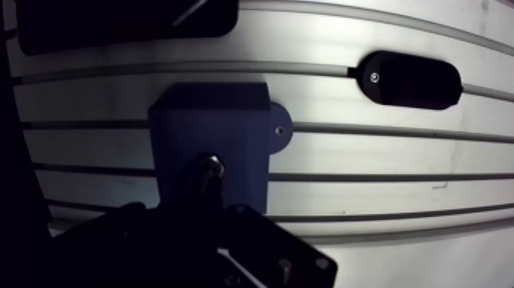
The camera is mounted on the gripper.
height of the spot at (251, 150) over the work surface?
About 7.1cm.

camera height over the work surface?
About 23.0cm.

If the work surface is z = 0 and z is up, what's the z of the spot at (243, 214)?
About 13.2cm.

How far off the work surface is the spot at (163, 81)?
About 0.0cm.

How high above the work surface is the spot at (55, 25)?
About 1.6cm.

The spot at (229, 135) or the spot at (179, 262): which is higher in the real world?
The spot at (179, 262).

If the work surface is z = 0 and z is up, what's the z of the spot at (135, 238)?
About 15.6cm.

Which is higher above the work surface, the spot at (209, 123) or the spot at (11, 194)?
The spot at (209, 123).

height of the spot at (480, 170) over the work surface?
About 0.0cm.

